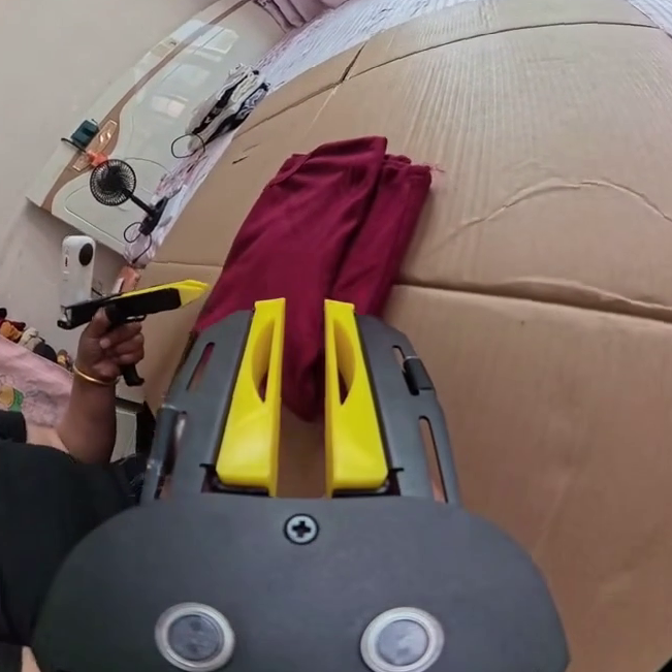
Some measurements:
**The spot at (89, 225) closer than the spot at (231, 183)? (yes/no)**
no

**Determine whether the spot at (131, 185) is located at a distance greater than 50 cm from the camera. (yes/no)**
yes

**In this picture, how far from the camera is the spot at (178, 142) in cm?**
148.6 cm

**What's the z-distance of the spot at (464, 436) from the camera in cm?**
22.7 cm

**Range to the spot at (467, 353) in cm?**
25.0 cm

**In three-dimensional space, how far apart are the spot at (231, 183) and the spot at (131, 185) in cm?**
94.8 cm

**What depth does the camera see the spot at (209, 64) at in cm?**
155.6 cm

